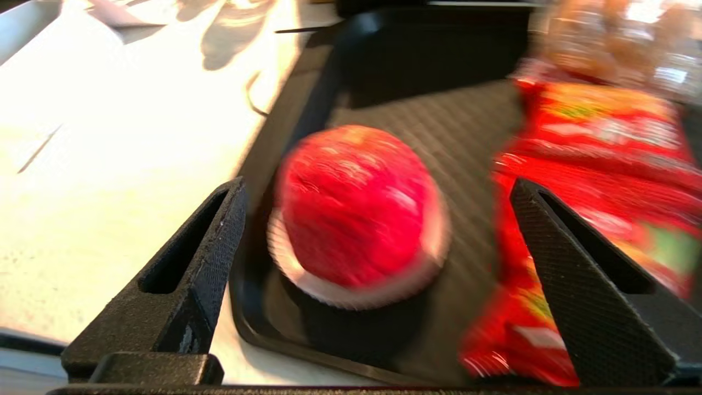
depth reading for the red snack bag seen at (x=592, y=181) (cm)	19
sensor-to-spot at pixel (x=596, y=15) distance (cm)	23
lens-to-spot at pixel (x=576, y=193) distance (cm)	19
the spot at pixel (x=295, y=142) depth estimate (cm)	28
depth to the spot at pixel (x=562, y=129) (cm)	21
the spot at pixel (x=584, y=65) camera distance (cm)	24
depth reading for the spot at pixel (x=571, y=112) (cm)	22
